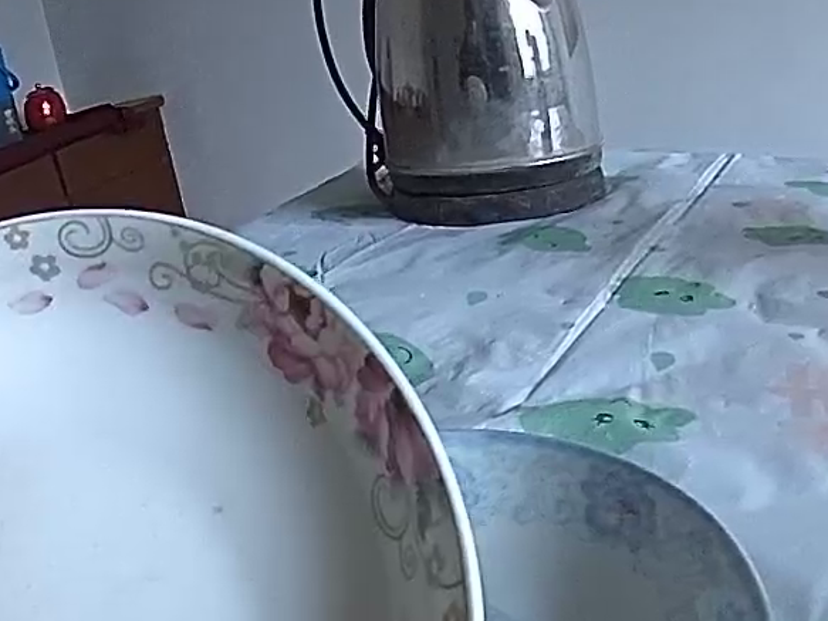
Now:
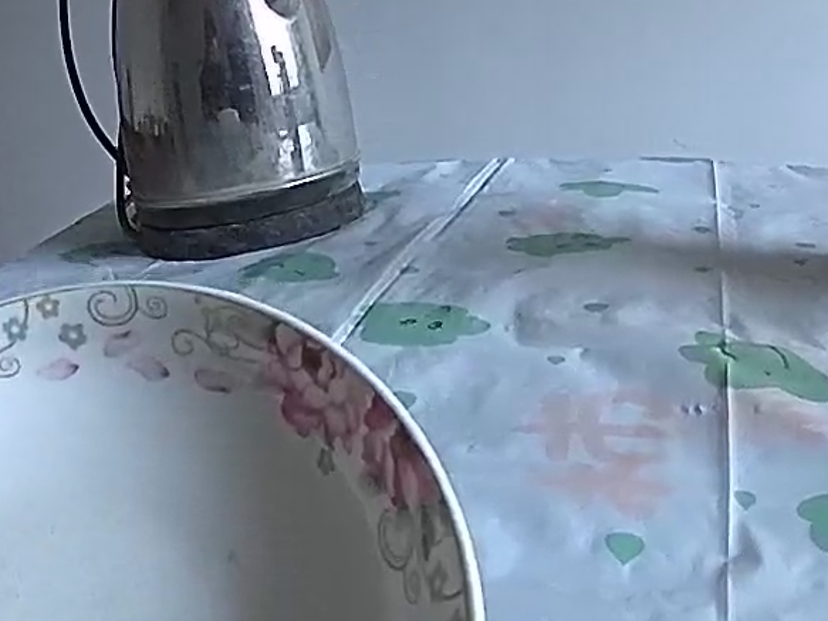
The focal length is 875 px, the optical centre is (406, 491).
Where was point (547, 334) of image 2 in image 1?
[786, 314]
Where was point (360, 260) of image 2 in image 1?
[609, 237]
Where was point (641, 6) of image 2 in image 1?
out of view
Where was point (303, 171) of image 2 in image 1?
[552, 150]
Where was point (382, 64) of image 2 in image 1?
[596, 54]
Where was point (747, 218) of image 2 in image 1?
out of view
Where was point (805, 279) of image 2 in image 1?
out of view
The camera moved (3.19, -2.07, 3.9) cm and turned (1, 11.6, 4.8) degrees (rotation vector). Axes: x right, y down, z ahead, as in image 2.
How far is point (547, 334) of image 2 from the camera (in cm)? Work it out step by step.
Match in image 1: (786, 314)
Lens distortion: too large to triangulate
Depth by eye ≈ 36.8 cm
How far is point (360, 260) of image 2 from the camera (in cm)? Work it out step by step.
Match in image 1: (609, 237)
Lens distortion: too large to triangulate
Depth by eye ≈ 47.8 cm
